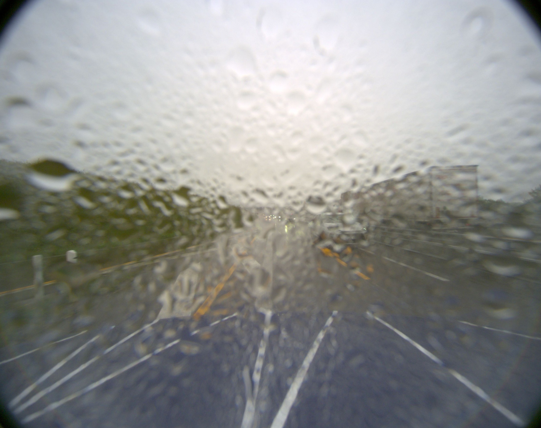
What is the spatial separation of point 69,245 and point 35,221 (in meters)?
2.76

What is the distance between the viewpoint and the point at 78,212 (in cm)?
1487

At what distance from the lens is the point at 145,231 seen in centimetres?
1752

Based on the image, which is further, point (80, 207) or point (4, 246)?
point (80, 207)

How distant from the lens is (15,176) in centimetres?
1442

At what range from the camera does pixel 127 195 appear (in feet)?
71.1

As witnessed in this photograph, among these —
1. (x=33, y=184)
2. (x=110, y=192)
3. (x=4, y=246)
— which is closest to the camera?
(x=4, y=246)

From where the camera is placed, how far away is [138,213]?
19.7 meters

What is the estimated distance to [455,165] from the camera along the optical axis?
9.05m

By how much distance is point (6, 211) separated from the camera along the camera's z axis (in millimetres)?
11560

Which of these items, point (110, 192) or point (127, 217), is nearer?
point (127, 217)

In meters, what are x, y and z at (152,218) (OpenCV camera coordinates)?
(-12.69, 0.27, 20.24)

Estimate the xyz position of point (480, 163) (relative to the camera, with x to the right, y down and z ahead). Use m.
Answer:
(9.85, -2.48, 8.97)

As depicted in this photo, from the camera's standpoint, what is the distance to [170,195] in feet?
98.5

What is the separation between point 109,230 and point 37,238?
3909 mm

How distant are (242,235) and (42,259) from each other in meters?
10.9

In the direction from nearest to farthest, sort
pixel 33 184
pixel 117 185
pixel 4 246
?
1. pixel 4 246
2. pixel 33 184
3. pixel 117 185

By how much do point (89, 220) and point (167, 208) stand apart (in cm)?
1041

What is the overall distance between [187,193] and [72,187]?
74.0 ft

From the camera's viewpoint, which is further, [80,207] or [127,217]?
[127,217]

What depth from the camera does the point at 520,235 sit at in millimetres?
9922

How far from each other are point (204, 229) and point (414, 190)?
19710mm

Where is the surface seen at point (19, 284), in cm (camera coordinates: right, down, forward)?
(-706, 190, 531)
